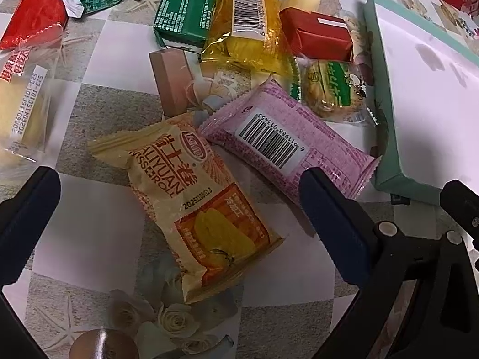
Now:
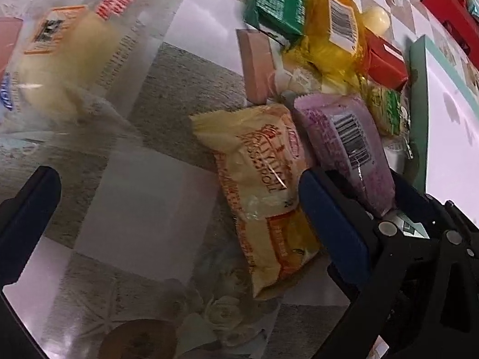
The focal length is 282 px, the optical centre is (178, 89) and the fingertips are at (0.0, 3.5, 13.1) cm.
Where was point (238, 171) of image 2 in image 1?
[141, 183]
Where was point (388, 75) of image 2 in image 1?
[328, 47]
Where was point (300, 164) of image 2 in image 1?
[208, 165]
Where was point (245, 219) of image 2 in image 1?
[160, 227]
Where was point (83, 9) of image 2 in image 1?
out of view
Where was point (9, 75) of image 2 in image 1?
out of view
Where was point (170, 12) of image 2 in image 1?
[87, 55]
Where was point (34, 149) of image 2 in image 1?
out of view
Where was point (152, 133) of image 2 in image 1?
[79, 163]
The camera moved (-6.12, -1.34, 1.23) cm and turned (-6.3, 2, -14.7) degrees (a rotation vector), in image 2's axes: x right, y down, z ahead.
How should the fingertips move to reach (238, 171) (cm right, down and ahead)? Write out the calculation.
In image 1: (141, 183)
Lens distortion: small
Corrected for the turn = (141, 183) rotated by (6.3, -2, 14.7) degrees = (114, 137)
Parallax in x = 114 − 238 = -124 px
Pixels from centre = 114 − 178 = -64 px
Depth = (focal length × move right − pixels from centre × move ahead) ÷ parallax = (282 × (-6.12) − (-64) × 1.23) ÷ (-124) = (-1725.84 − (-78.72)) ÷ (-124) = -1647.12 ÷ (-124) = 13.3 cm
Right of the camera ≈ 2.9 cm
Down from the camera ≈ 4.1 cm
Offset = (right, down, depth) − fingertips = (2.9, 4.1, 13.3) − (0.0, 3.5, 13.1) = (2.9, 0.6, 0.2) cm
Between the fingers? maybe
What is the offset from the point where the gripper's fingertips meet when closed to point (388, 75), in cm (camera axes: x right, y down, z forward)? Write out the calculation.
In image 1: (328, 47)
Lens distortion: too large to triangulate
Estimated depth ≈ 19.9 cm
Right of the camera ≈ 18.6 cm
Down from the camera ≈ -1.3 cm
Offset = (right, down, depth) − fingertips = (18.6, -1.3, 19.9) − (0.0, 3.5, 13.1) = (18.6, -4.8, 6.8) cm
Between the fingers? no
